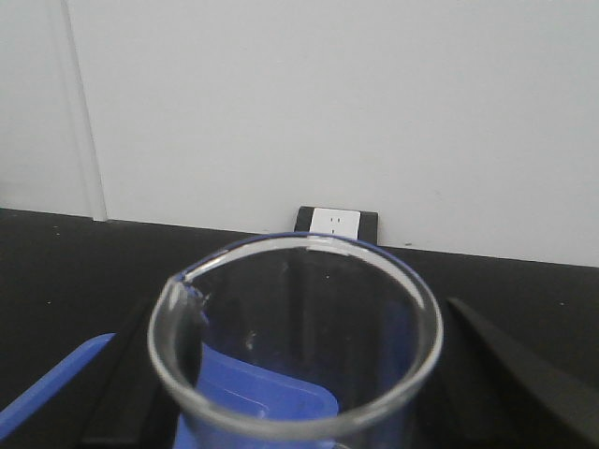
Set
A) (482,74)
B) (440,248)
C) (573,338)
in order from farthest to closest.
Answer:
(440,248)
(482,74)
(573,338)

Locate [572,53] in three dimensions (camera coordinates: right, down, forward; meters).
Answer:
(0.409, -0.234, 0.699)

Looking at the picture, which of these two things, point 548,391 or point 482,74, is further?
point 482,74

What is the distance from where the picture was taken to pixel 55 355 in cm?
59.6

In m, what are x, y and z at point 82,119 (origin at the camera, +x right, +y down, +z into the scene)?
(-0.425, -0.179, 0.918)

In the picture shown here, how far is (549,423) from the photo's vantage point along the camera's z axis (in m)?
0.069

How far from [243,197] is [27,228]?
44.7cm

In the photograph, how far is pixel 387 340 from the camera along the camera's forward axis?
113 millimetres

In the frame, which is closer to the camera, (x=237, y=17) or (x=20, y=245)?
(x=237, y=17)

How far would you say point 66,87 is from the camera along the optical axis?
2.956 feet

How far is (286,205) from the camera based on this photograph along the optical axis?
897 millimetres

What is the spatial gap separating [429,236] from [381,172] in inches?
5.94

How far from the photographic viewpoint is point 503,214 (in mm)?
814

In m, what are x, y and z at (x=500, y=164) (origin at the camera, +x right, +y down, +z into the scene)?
(0.337, -0.077, 0.782)

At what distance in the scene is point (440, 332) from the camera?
99mm

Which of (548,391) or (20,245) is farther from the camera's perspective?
(20,245)

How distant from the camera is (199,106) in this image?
2.816ft

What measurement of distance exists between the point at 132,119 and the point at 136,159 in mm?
81

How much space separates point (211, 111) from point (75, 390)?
814 millimetres

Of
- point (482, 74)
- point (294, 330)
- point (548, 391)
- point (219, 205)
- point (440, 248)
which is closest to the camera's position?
point (548, 391)

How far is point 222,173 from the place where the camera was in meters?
0.900

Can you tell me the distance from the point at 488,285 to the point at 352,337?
27.35 inches

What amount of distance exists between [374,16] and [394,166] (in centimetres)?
25.1
